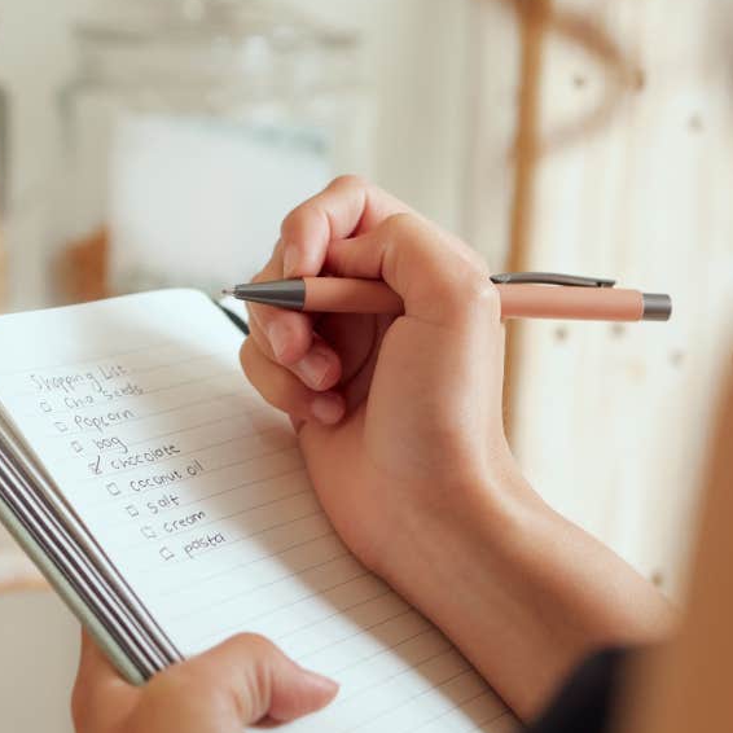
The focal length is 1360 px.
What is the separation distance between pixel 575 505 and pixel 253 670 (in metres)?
0.65

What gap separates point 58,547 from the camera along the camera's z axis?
1.60 feet

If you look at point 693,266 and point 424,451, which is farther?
point 693,266

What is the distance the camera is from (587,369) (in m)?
1.05

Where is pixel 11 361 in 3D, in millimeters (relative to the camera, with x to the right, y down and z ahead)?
(-139, -2, 540)

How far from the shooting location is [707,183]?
1038 mm

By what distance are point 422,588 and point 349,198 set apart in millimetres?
178

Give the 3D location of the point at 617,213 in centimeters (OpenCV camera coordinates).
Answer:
(19, -12, 102)

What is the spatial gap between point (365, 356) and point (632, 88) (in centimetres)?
48

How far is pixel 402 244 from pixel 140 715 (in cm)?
22

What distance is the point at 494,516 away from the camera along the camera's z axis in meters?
0.55

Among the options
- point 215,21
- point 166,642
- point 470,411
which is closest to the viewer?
point 166,642

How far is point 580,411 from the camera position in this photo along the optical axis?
1.05m

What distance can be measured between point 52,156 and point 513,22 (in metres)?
0.36

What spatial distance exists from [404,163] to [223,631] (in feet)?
2.31

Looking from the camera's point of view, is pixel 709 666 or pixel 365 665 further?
pixel 365 665

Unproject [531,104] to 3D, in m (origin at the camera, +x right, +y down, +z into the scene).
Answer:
(0.12, -0.19, 0.98)

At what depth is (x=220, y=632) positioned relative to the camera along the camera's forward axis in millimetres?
479

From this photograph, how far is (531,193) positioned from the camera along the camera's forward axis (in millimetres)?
996

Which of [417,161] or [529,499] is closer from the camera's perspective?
[529,499]

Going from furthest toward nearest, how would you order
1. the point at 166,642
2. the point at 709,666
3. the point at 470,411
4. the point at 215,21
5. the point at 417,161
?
1. the point at 417,161
2. the point at 215,21
3. the point at 470,411
4. the point at 166,642
5. the point at 709,666

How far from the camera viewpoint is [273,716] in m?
0.46

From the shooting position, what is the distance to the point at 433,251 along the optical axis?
0.56 metres
